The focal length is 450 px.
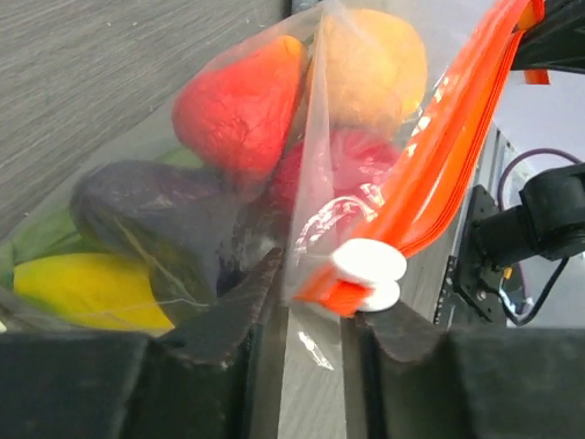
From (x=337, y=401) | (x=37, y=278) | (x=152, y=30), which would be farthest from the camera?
(x=152, y=30)

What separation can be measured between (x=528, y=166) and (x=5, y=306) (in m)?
0.809

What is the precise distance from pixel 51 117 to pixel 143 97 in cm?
6.7

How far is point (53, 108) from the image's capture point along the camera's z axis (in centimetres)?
28.5

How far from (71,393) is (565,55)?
0.264 m

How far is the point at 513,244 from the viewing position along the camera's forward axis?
0.504m

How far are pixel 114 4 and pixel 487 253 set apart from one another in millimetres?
459

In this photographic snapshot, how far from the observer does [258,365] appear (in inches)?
2.72

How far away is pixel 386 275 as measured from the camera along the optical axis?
10.0cm

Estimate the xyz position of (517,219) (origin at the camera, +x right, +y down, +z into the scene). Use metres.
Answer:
(0.255, 0.000, 0.499)

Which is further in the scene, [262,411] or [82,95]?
[82,95]

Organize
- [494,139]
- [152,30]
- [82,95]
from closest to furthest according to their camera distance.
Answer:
[82,95] < [152,30] < [494,139]

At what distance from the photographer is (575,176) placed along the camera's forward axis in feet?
1.486

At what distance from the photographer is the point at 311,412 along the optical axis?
315 mm

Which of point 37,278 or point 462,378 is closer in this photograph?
point 462,378

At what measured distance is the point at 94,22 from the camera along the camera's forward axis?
32.8 centimetres

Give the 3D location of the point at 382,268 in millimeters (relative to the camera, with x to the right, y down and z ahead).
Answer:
(20, 11, 100)

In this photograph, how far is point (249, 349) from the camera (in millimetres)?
72

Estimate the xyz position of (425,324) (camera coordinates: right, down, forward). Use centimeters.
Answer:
(2.5, 2.0, 8.5)

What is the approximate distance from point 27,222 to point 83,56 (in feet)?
0.425

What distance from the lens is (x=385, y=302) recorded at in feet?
0.317

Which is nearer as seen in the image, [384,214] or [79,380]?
[79,380]

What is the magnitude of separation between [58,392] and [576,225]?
503mm
